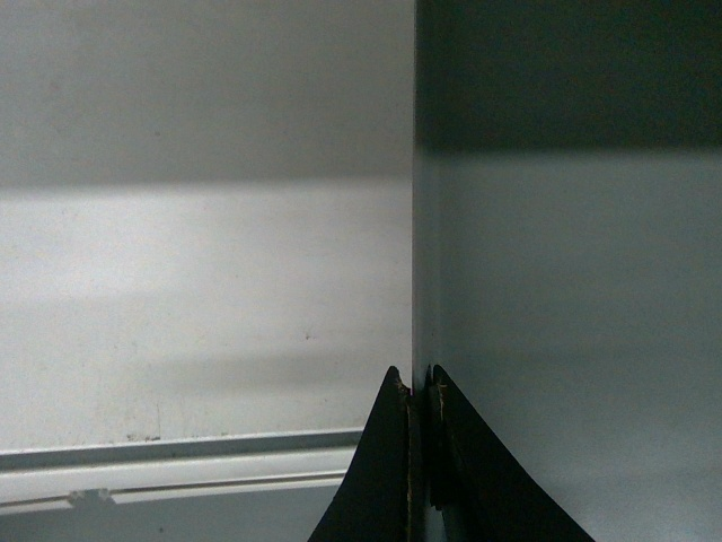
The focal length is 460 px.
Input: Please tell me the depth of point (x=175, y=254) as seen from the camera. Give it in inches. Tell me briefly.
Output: The z-distance from the camera to point (x=175, y=254) is 9.1 in.
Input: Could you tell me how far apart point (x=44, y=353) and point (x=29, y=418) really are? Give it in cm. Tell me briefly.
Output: distance from point (x=44, y=353) to point (x=29, y=418) is roughly 2.9 cm
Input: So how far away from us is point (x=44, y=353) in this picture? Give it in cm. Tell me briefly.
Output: The camera sees point (x=44, y=353) at a depth of 21.2 cm.
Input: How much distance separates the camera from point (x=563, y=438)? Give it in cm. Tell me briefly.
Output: From the lens, point (x=563, y=438) is about 10.8 cm away.
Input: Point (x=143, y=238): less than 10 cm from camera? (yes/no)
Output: No
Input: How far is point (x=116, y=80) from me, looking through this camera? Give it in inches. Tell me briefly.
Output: The estimated depth of point (x=116, y=80) from the camera is 10.7 in.
